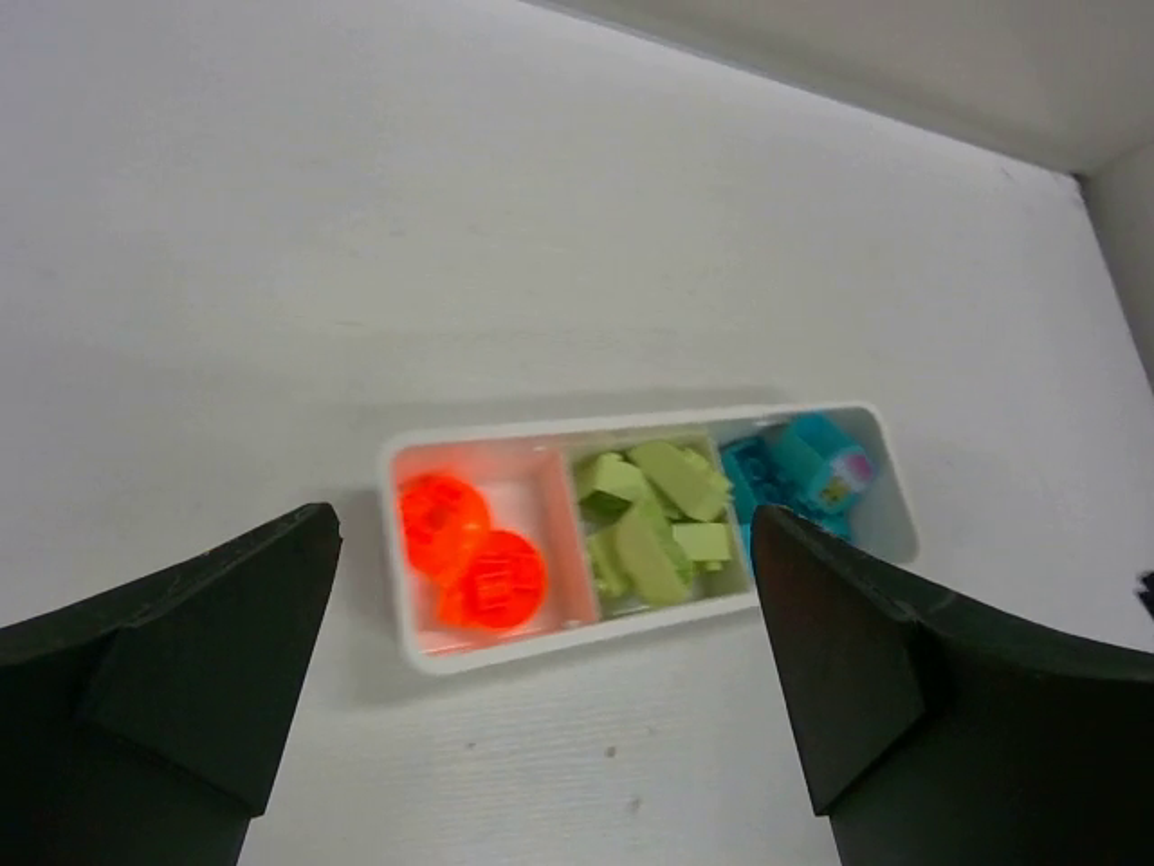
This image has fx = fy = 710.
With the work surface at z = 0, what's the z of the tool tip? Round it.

about 20 centimetres

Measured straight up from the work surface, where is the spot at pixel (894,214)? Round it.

about 0 centimetres

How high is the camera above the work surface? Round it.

about 34 centimetres

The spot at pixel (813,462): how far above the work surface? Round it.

about 6 centimetres

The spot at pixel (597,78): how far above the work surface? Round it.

about 0 centimetres

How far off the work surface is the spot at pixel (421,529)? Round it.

about 3 centimetres

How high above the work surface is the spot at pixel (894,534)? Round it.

about 5 centimetres

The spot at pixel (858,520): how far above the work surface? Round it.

about 3 centimetres

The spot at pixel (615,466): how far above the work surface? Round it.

about 4 centimetres

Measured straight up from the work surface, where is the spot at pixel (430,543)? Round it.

about 3 centimetres

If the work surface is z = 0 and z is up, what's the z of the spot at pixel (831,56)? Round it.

about 2 centimetres

